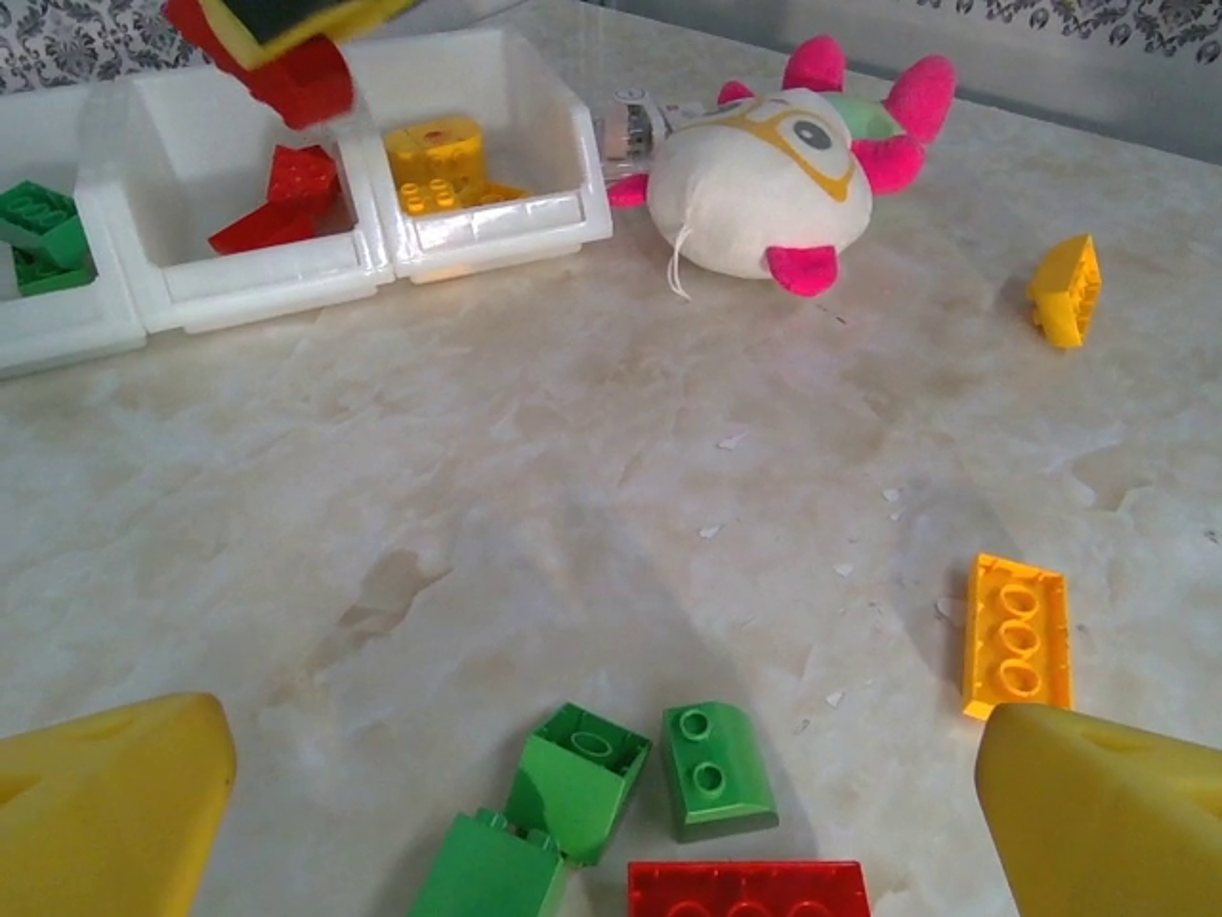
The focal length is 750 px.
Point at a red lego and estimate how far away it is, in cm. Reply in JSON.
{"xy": [663, 889], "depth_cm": 20.3}
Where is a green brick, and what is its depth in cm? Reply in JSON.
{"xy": [579, 768], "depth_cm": 21.5}
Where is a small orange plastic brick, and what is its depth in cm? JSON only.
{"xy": [1016, 644], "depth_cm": 26.4}
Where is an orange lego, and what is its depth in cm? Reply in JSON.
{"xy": [1066, 285], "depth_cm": 36.4}
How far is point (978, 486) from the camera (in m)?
0.323
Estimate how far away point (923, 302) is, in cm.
41.2
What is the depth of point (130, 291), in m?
0.352
